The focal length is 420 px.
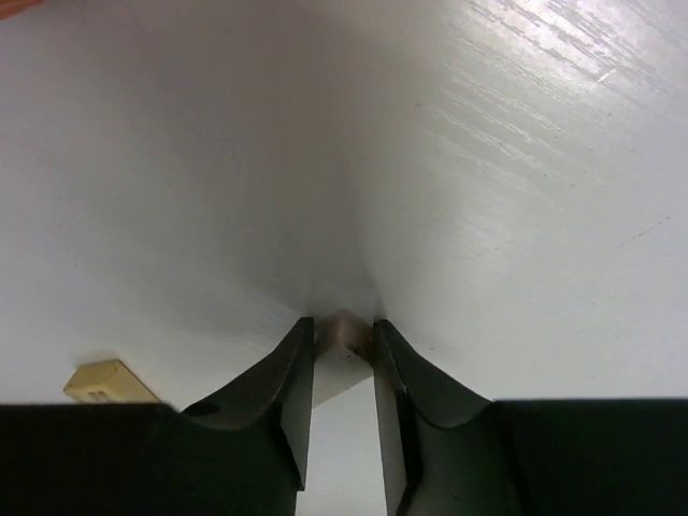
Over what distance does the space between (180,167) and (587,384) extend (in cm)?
16.1

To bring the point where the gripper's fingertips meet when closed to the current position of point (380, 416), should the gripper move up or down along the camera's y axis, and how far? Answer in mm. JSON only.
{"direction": "down", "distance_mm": 22}

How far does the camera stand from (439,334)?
0.149m

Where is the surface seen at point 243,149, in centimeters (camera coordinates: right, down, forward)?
(-2.8, -3.0, 11.1)

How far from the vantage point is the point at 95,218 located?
0.420 feet

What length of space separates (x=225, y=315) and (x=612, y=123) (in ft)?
0.424

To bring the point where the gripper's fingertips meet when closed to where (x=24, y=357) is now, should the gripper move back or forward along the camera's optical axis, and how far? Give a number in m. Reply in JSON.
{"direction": "forward", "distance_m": 0.026}

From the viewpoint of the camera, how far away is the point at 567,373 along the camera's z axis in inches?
6.17

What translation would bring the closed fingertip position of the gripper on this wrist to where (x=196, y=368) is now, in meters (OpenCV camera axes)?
(-0.060, 0.021, 0.022)

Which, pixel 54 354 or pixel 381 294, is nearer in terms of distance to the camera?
pixel 381 294

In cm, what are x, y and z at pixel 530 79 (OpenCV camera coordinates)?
(4.1, -4.2, 9.5)

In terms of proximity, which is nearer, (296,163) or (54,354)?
(296,163)

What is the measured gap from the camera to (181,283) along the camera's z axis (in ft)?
0.465

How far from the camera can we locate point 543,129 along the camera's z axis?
102 millimetres

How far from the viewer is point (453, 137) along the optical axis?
105mm

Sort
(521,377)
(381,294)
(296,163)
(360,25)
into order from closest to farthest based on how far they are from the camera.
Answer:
(360,25) → (296,163) → (381,294) → (521,377)

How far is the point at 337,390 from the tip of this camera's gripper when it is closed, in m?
0.030

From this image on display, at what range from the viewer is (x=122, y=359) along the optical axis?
0.559ft

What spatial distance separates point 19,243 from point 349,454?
0.162m

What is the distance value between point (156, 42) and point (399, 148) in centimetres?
6.2

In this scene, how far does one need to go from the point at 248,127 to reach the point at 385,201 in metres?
0.041

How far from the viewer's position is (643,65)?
9.2 centimetres

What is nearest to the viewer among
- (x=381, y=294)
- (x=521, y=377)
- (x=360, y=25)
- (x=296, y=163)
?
(x=360, y=25)

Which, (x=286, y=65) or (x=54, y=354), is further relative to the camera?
(x=54, y=354)

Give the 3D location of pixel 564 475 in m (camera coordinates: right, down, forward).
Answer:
(0.015, 0.015, 0.030)

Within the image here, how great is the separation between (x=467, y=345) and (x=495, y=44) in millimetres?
98

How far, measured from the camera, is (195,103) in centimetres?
10.4
